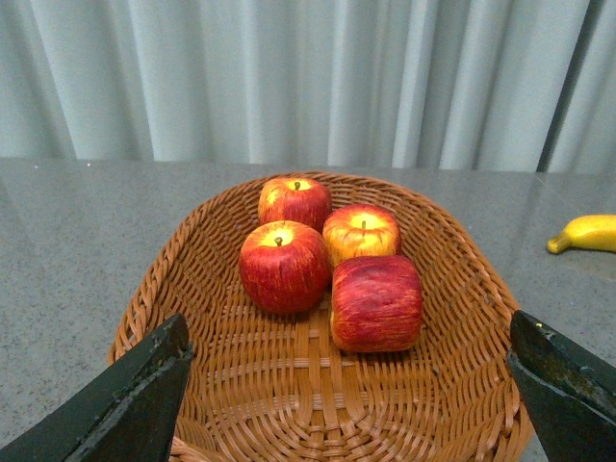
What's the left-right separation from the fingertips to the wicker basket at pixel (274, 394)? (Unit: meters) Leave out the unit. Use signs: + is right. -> -0.030
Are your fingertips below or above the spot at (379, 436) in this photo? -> Above.
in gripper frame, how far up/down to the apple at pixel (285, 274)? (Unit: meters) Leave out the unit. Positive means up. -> -0.091
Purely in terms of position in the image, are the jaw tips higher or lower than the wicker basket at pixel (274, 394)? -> Higher.
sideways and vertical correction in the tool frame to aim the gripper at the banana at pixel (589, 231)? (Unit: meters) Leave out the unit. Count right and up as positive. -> [+0.298, -0.132]
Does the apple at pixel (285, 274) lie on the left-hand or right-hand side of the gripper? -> left
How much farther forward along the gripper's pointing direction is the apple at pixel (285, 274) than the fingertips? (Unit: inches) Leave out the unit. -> 5.7
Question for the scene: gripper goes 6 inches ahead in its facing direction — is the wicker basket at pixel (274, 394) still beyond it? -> No.
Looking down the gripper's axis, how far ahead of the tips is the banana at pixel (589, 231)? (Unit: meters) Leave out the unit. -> 0.282
